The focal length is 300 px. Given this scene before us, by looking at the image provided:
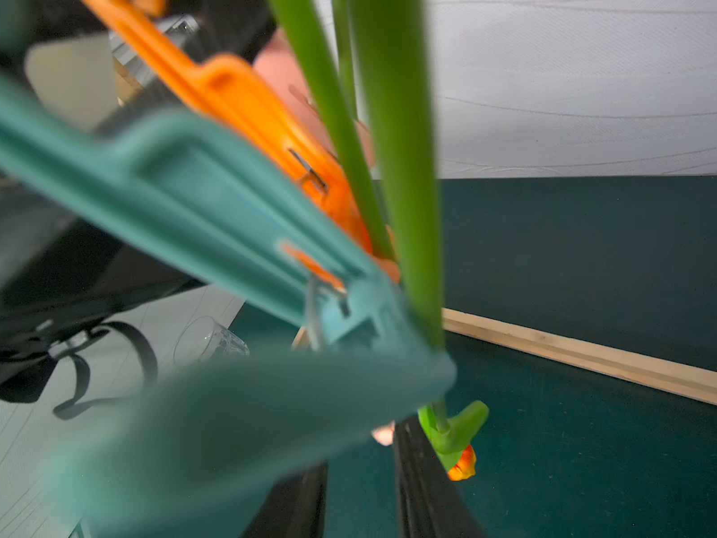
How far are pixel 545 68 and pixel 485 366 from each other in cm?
35.3

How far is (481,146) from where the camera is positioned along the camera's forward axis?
505 millimetres

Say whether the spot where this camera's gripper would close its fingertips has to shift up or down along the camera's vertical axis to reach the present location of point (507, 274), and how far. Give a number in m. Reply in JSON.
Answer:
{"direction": "up", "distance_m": 0.042}

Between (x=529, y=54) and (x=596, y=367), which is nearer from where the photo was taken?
(x=596, y=367)

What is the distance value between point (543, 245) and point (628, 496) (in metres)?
0.255

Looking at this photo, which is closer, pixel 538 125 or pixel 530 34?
pixel 530 34

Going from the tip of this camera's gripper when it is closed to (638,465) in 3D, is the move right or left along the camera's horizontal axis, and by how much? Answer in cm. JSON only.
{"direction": "right", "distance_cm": 23.6}

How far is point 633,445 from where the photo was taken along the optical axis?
269 mm

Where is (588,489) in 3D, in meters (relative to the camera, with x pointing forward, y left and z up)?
(0.266, -0.197, -0.177)

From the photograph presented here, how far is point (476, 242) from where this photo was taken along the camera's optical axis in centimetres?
45.7

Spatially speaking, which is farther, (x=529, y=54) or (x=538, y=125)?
(x=538, y=125)

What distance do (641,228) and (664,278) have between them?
0.068 metres

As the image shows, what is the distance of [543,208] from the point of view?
438 mm

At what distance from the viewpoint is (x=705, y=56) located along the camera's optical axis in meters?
0.305

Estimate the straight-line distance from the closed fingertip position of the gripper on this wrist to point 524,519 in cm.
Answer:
27.9

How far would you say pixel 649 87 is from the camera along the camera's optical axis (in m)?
0.343

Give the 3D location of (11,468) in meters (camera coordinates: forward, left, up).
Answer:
(0.437, 0.510, -0.272)

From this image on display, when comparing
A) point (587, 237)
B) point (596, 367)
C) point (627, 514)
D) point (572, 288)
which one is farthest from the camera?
point (587, 237)

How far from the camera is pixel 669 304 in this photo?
0.312m

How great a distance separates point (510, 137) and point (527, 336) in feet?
0.999

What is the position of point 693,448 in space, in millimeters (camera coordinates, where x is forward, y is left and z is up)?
(253, -272, -136)

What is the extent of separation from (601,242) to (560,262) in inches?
2.02

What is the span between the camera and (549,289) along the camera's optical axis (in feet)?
1.220

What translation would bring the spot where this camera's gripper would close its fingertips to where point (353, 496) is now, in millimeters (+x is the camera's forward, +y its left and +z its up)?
(244, 4, -187)

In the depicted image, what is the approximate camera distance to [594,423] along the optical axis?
28.8 cm

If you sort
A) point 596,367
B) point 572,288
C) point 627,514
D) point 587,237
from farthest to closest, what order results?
point 587,237 → point 572,288 → point 596,367 → point 627,514

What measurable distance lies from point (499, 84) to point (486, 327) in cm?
31.6
